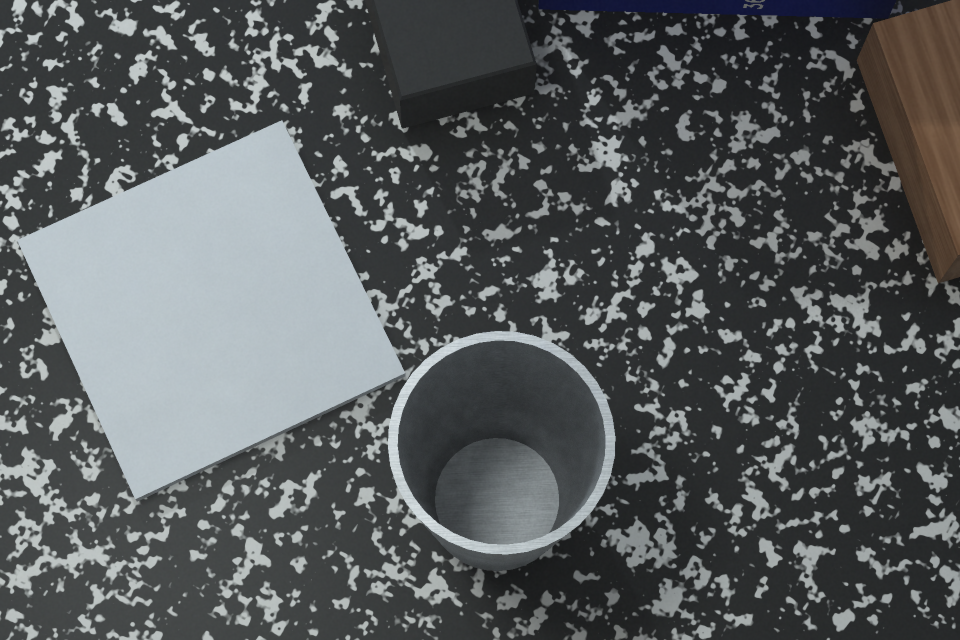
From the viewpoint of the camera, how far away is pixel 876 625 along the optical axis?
2.858ft

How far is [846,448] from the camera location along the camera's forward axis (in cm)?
88.6

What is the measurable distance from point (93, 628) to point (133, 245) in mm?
135

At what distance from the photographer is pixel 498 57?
2.904 ft

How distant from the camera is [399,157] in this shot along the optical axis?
2.988 ft

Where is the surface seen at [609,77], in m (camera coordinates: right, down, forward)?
(0.047, -0.088, 0.919)

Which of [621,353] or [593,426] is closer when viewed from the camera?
[593,426]

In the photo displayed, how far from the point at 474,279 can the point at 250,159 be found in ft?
0.297

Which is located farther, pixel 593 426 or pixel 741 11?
pixel 741 11

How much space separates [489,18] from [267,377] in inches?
5.80

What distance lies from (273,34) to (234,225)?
0.245ft

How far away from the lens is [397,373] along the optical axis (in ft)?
2.908

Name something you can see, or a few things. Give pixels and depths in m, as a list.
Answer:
- cup (501, 447): 0.881 m

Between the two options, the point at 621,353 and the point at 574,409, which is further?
the point at 621,353

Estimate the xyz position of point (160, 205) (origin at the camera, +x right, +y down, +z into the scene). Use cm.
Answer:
(-11.3, -4.1, 90.1)

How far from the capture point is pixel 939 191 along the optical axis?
0.870 meters

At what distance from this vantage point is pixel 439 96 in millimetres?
890

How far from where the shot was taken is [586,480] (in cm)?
81.2
